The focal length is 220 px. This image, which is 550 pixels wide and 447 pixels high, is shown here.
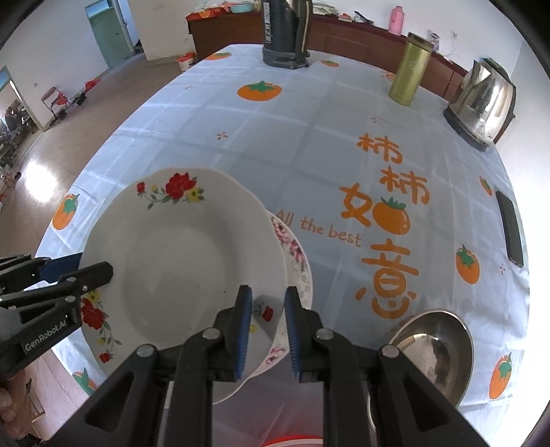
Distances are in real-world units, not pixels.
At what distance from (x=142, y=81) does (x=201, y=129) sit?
3.380 meters

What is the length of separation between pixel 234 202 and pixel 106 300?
0.138 metres

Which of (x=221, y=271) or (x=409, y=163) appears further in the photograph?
(x=409, y=163)

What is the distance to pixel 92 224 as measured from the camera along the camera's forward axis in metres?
0.254

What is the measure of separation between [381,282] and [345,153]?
0.192 metres

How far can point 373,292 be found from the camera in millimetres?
210

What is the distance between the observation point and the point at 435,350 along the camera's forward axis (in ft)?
0.507

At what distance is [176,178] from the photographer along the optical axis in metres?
0.158

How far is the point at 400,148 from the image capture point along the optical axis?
0.316 metres

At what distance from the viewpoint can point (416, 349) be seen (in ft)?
0.516

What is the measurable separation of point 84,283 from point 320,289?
215mm

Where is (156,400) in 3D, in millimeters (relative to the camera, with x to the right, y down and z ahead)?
(-40, 60, 47)

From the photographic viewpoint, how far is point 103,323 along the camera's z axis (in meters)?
0.122

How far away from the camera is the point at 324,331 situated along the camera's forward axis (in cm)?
7.6

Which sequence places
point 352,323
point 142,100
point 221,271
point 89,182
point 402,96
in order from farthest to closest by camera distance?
point 142,100 → point 402,96 → point 89,182 → point 352,323 → point 221,271

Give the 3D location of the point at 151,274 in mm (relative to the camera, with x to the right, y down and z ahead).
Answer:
(-101, 41, 155)

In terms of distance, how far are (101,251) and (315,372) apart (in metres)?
0.188

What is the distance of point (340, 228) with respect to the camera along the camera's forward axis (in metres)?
0.246

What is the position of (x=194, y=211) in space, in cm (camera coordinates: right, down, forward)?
(-6.3, -1.0, 16.1)

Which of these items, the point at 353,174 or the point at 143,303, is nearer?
the point at 143,303

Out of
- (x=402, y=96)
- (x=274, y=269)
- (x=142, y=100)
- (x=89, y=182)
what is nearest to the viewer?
(x=274, y=269)

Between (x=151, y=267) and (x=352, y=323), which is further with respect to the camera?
(x=352, y=323)

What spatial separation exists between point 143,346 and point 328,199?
9.67 inches
